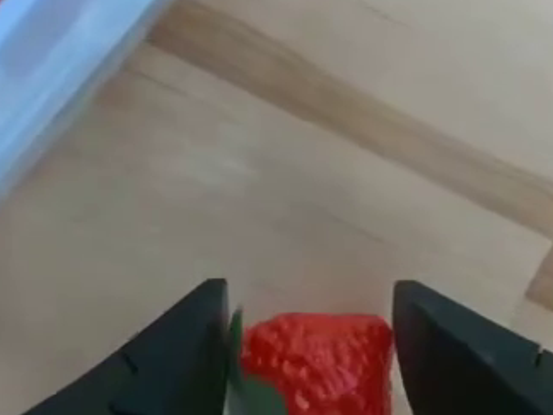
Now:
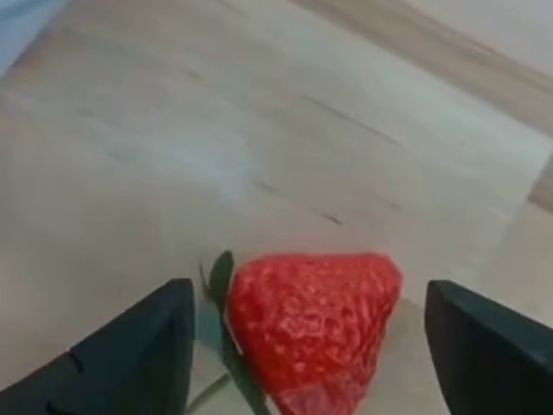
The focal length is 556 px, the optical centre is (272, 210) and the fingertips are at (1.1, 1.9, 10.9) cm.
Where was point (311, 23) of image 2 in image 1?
[308, 131]
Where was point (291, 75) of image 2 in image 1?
[289, 181]
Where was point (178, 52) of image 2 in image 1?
[177, 161]
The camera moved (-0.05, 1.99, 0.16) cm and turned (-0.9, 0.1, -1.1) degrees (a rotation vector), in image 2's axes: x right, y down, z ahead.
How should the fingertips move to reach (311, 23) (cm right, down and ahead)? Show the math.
Same point in image 1: (308, 131)
Lens distortion: small
Without the rotation = (308, 131) rotated by (0.9, -0.1, 1.1) degrees = (309, 123)
Disparity in y = 123 - 23 = 100 px
Pixels from centre = 123 - 210 = -87 px
Depth = (focal length × move down - pixels from centre × move ahead) / disparity = (556 × 1.99 - (-87) × 0.16) / 100 = (1106.44 - (-13.92)) / 100 = 1120.36 / 100 = 11.2 cm
Right of the camera = (x - centre x) × depth / focal length = (311 - 272) × 11.2 / 556 = 0.8 cm
Down from the camera = (y - centre y) × depth / focal length = (23 - 210) × 11.2 / 556 = -3.8 cm
Offset = (right, down, depth) - fingertips = (0.8, -3.8, 11.2) - (1.1, 1.9, 10.9) = (-0.3, -5.7, 0.3) cm
Is that point where the fingertips would close? no
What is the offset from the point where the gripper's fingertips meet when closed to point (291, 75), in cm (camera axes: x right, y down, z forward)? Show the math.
Same point in image 1: (289, 181)
Lens distortion: small
Without the rotation = (289, 181) rotated by (0.9, -0.1, 1.1) degrees = (289, 173)
Disparity in y = 173 - 75 = 98 px
Pixels from centre = 173 - 210 = -37 px
Depth = (focal length × move down - pixels from centre × move ahead) / disparity = (556 × 1.99 - (-37) × 0.16) / 98 = (1106.44 - (-5.92)) / 98 = 1112.36 / 98 = 11.4 cm
Right of the camera = (x - centre x) × depth / focal length = (291 - 272) × 11.4 / 556 = 0.4 cm
Down from the camera = (y - centre y) × depth / focal length = (75 - 210) × 11.4 / 556 = -2.8 cm
Offset = (right, down, depth) - fingertips = (0.4, -2.8, 11.4) - (1.1, 1.9, 10.9) = (-0.7, -4.7, 0.5) cm
Is that point where the fingertips would close? no
